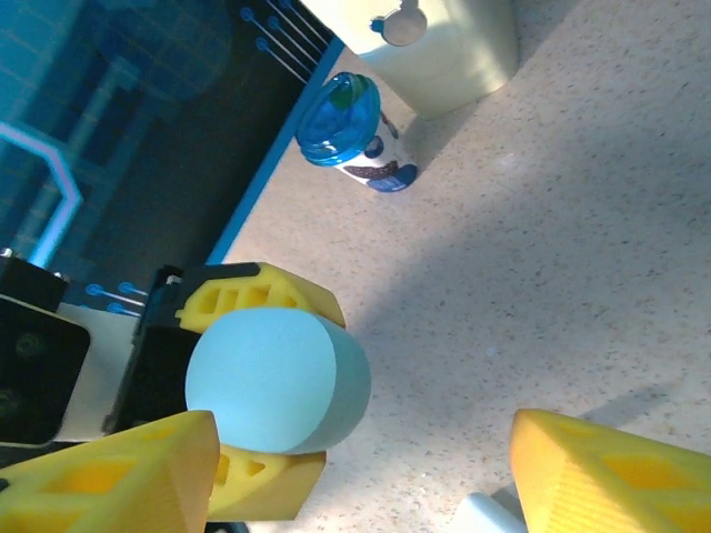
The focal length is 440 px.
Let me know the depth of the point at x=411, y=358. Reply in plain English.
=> The point at x=411, y=358 is at a depth of 38.7 cm.
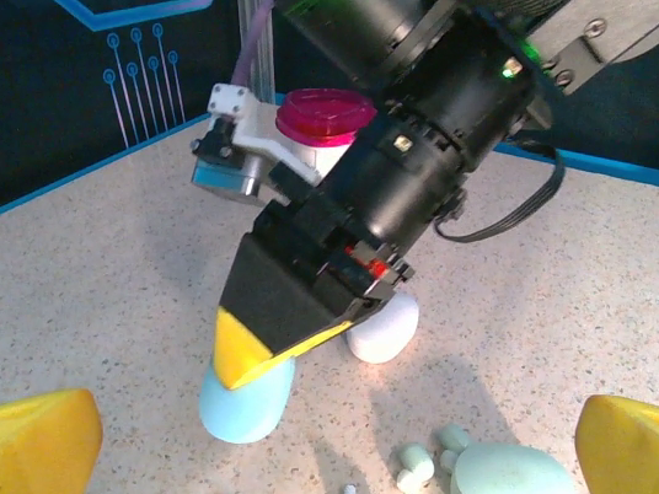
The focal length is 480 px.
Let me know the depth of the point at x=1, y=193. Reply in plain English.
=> The point at x=1, y=193 is at a depth of 52.4 cm.
